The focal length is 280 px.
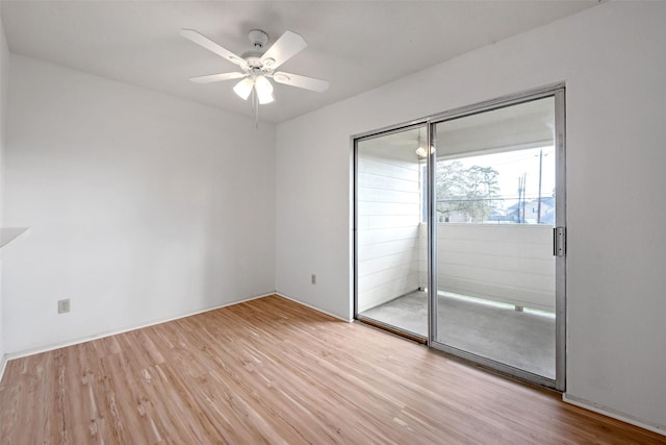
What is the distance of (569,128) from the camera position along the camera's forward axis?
188 centimetres

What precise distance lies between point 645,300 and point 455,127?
5.67 feet

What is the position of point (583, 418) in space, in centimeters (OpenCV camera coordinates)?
(153, 119, 172)

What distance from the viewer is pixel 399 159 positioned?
3.18m

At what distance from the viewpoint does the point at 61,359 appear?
238 cm

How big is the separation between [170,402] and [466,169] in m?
2.86

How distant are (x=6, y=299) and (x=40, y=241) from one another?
0.51 metres

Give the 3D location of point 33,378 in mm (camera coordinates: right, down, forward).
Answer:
(-2219, 1158, 2098)

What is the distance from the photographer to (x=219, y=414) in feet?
5.79

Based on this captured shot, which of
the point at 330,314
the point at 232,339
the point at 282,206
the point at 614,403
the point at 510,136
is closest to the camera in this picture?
the point at 614,403

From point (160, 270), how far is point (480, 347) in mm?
3334

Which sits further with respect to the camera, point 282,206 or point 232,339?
point 282,206

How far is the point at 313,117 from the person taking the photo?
145 inches

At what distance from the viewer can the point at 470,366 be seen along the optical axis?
7.55 ft

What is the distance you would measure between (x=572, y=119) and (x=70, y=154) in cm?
410

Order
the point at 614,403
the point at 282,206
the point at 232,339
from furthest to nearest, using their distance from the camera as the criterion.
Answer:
the point at 282,206
the point at 232,339
the point at 614,403

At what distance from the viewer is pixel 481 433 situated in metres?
1.62

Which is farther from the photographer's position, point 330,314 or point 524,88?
point 330,314

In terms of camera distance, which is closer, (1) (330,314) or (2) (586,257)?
(2) (586,257)

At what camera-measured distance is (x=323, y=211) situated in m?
3.59

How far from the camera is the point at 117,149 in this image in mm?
2877

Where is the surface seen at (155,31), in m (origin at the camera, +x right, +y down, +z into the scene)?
(-1.30, -1.40, 2.07)

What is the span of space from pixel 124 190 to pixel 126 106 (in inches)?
33.8
